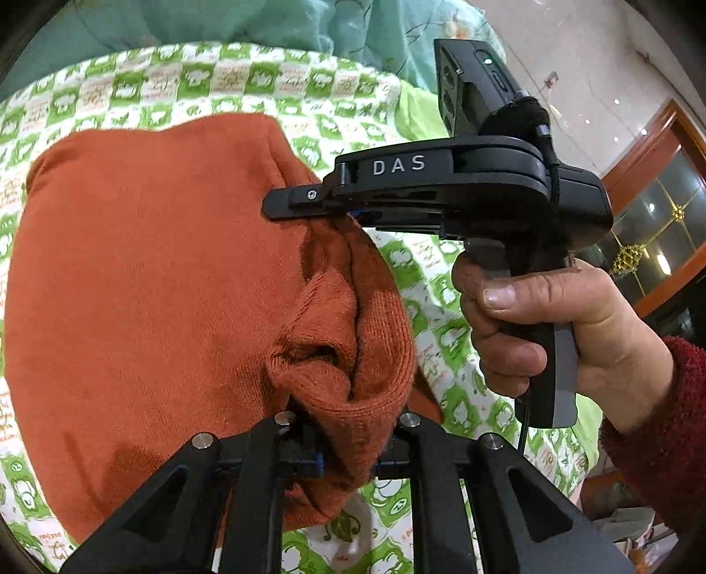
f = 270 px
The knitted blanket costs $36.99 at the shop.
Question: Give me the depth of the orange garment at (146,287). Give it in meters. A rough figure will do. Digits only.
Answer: 0.11

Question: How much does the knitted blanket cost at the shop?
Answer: The knitted blanket costs $36.99.

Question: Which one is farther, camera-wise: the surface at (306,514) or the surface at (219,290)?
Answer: surface at (219,290)

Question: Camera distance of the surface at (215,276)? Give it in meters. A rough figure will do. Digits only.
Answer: 0.13

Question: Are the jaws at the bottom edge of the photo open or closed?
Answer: They are partly open, with bunched fabric between them.

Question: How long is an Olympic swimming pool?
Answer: 50 metres

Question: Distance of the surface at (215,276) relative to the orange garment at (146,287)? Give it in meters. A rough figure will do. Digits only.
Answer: 0.04

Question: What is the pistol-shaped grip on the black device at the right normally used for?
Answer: It is used for holding the device in one hand.

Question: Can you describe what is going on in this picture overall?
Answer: A rust-orange piece of fabric lies on a green and white patterned cloth, with part of it bunched up between the black jaws at the bottom of the view. On the right, a hand holds a black handheld device marked DAS, whose tip is over the fabric. A teal cloth, a pale shiny floor and a wood-framed glass panel can be seen in the background.

